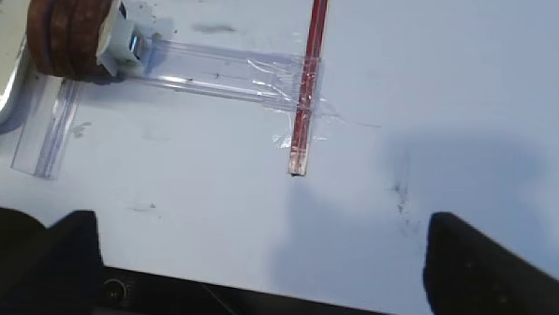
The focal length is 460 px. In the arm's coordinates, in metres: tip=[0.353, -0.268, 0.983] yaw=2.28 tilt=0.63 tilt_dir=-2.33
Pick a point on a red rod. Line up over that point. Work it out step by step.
Red rod: pixel (313, 50)
Spot straight below the gripper: (281, 241)
Offset right in the picture ≈ 0.024 m
Offset up in the picture ≈ 0.137 m
Picture right, in the arm's axes = (cos(yaw), sin(yaw)) = (cos(2.28), sin(2.28)) = (-0.651, 0.759)
Picture up, in the arm's axes = (-sin(yaw), cos(yaw)) = (-0.759, -0.651)
Move = offset right × picture right + offset up × picture up = 0.024 × (-0.651, 0.759) + 0.137 × (-0.759, -0.651) = (-0.120, -0.071) m
Target = tip + move = (0.353, -0.268) + (-0.120, -0.071) = (0.233, -0.339) m
Length of the move = √((-0.120)² + (-0.071)²) = 0.139 m
Lined up before the move (within 0.02 m)? 0.139 ≥ 0.02, so no
